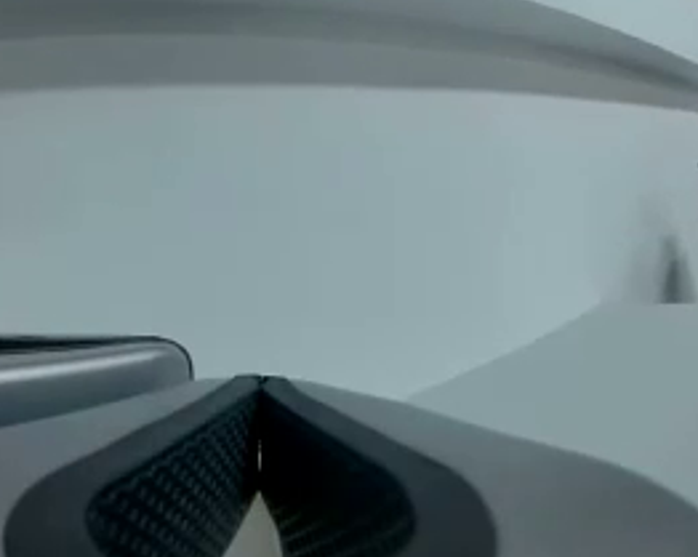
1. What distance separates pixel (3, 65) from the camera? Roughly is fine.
Roughly 0.40 m.
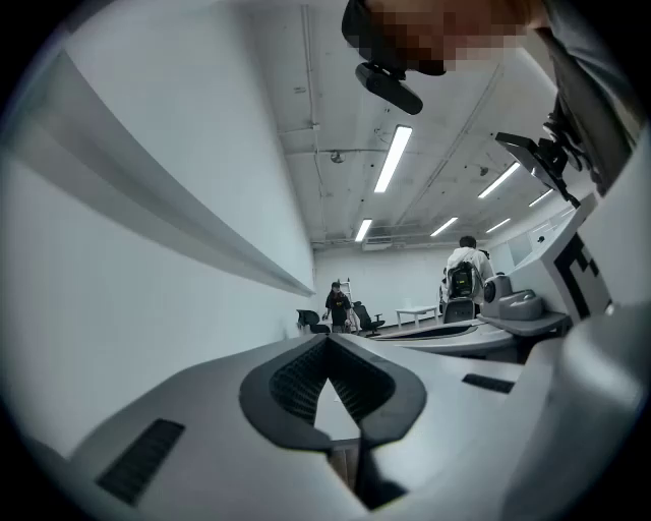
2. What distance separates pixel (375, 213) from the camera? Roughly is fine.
Roughly 3.89 m.
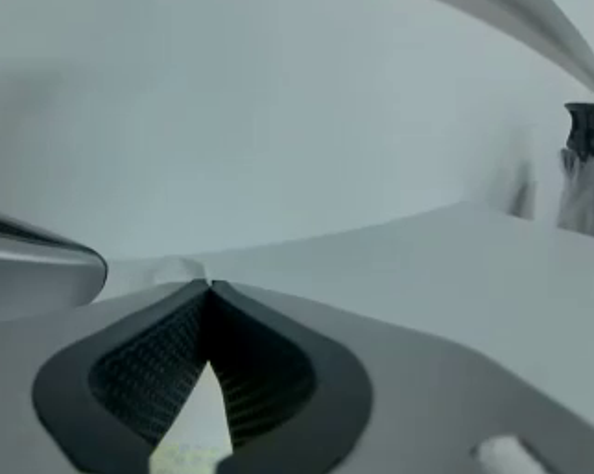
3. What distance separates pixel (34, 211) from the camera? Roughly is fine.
Roughly 0.33 m.
